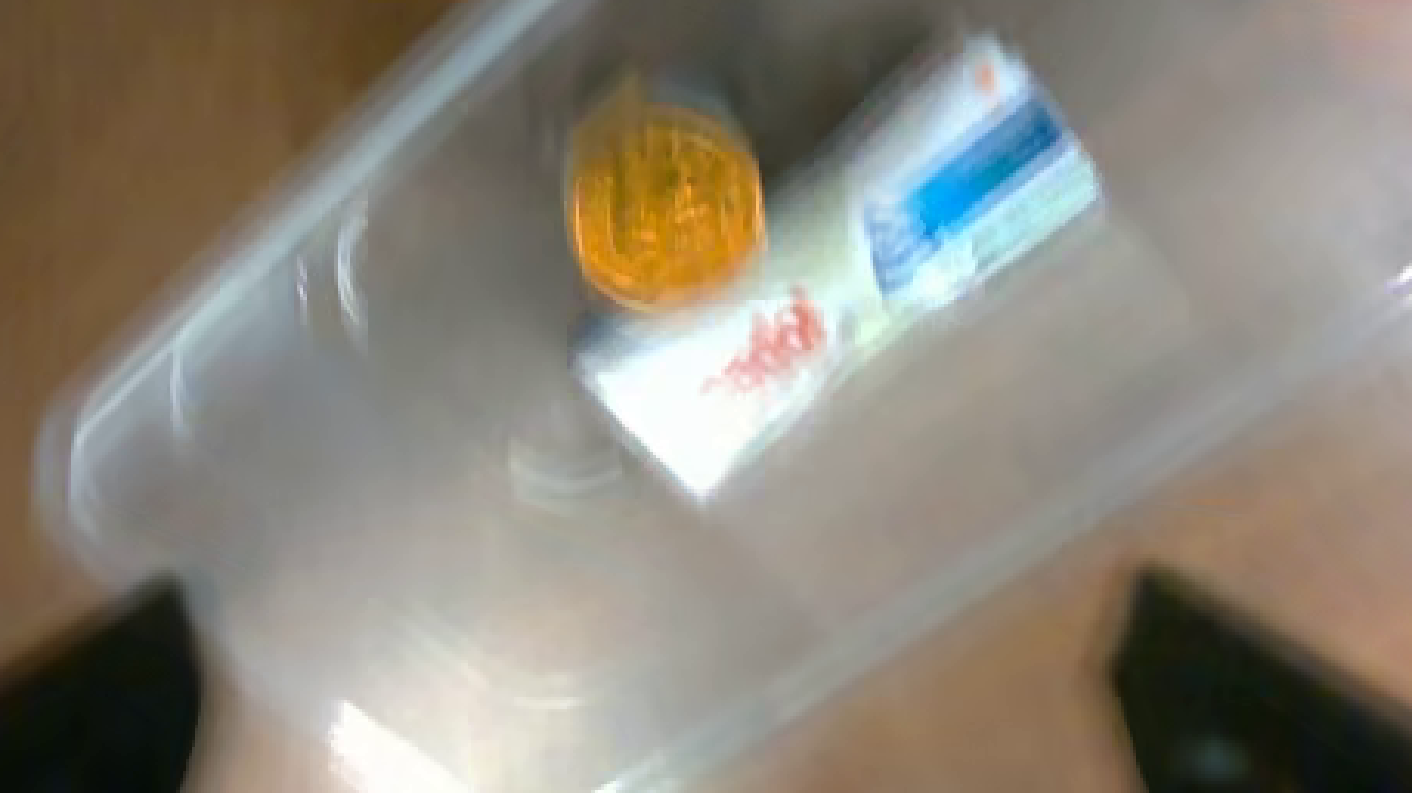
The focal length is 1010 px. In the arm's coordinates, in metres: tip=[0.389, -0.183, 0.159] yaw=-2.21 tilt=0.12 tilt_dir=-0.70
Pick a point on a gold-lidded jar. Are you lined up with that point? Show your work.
Gold-lidded jar: pixel (661, 190)
Where the gripper would land: (661, 239)
Gap right in the picture ≈ 0.000 m
Gap up in the picture ≈ 0.010 m
Picture right, in the arm's axes = (cos(yaw), sin(yaw)) = (cos(-2.21), sin(-2.21)) = (-0.597, -0.803)
Picture up, in the arm's axes = (-sin(yaw), cos(yaw)) = (0.803, -0.597)
Move = gap right × picture right + gap up × picture up = 0.000 × (-0.597, -0.803) + 0.010 × (0.803, -0.597) = (0.008, -0.006) m
New position = tip + move = (0.389, -0.183) + (0.008, -0.006) = (0.397, -0.189) m
Length of the move = √(0.008² + (-0.006)²) = 0.010 m
Lined up (within 0.02 m)? 0.010 < 0.02, so yes
